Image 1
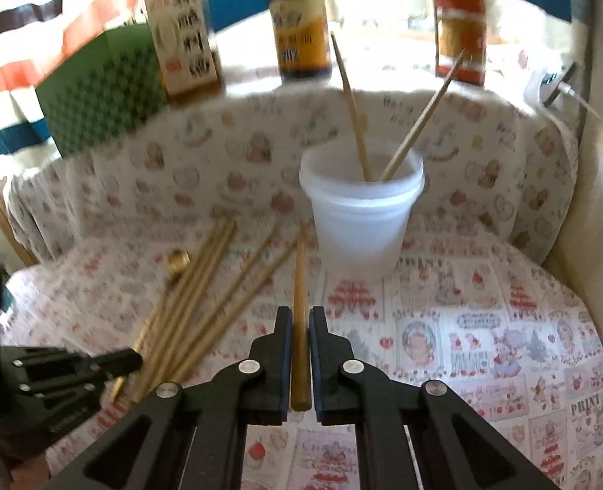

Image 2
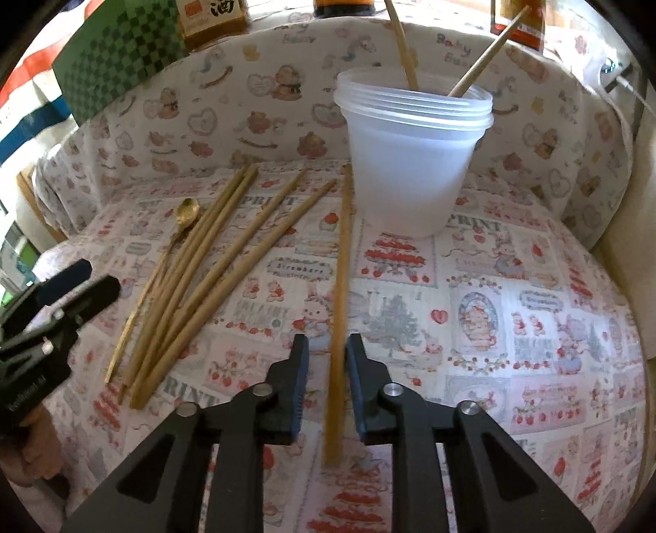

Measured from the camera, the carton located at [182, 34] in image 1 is 19.0 centimetres away.
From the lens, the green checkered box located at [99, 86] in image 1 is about 19.0 centimetres away.
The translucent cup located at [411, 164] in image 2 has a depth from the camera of 12.0 centimetres.
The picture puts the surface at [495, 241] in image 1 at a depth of 25.4 centimetres.
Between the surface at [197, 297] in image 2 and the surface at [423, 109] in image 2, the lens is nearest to the surface at [423, 109] in image 2.
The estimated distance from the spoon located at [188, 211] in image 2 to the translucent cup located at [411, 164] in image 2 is 18.5 centimetres.
